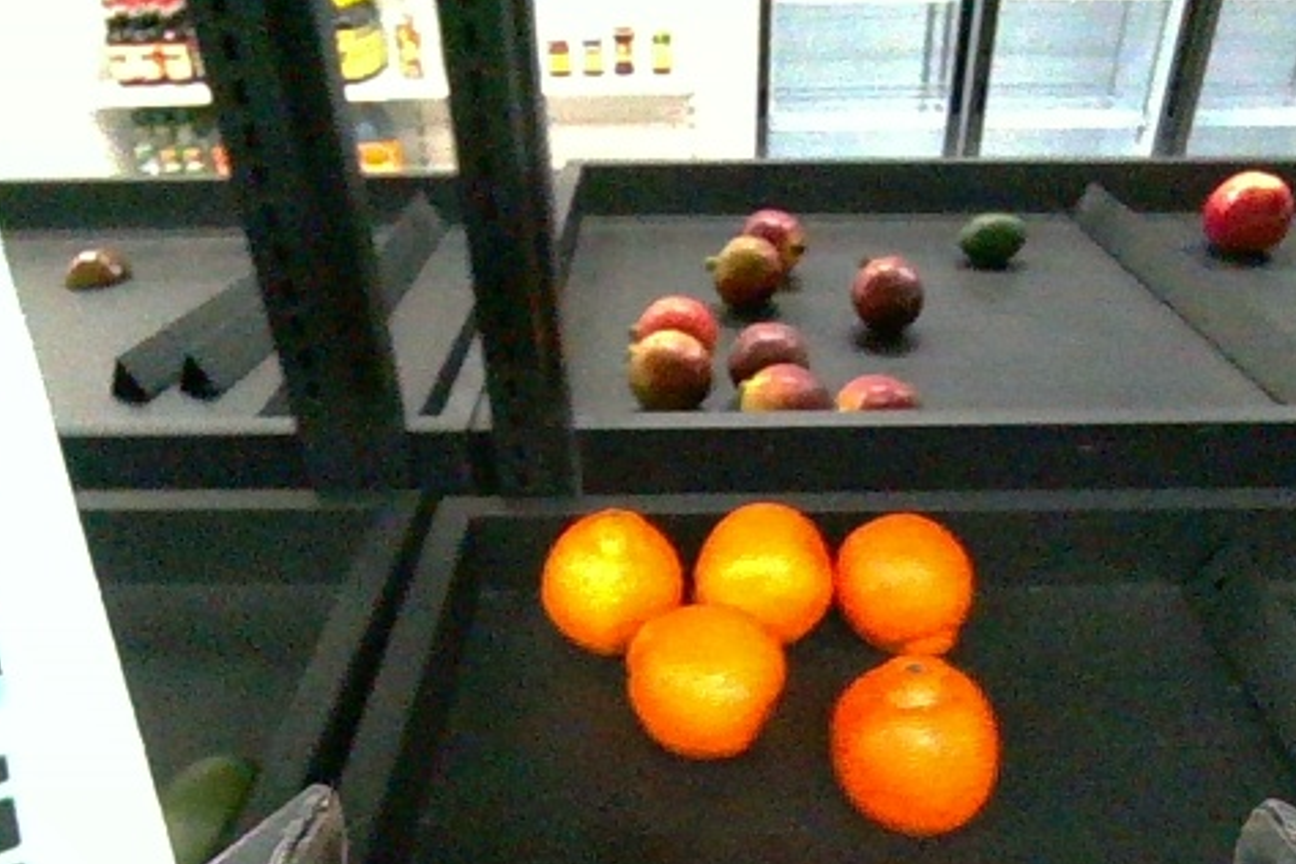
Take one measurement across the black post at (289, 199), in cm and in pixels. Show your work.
Real size ~ 7.5 cm
Edges: (242, 212), (361, 181)
Apparent size = sqrt((361 - 242)**2 + (212 - 181)**2) = 123 px
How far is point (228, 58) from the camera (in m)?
0.612
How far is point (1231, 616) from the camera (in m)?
0.742
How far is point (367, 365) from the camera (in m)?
0.745
